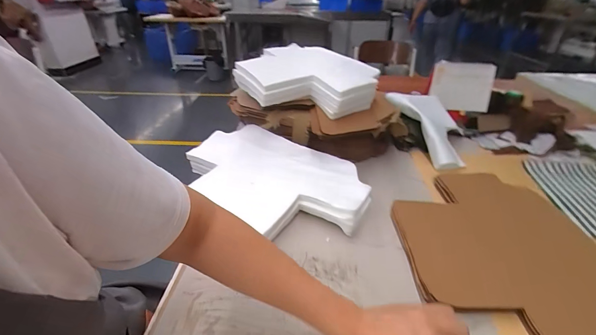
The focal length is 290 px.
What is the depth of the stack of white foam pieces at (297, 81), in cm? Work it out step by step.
Edge pixels: (234, 67), (375, 91)
True span ≈ 40.9 cm
Span in pixels = √((375 − 234)² + (91 − 67)²) = 143 px
Distance = focal length × true span / span in pixels = 290 × 40.9 / 143 = 82.9 cm
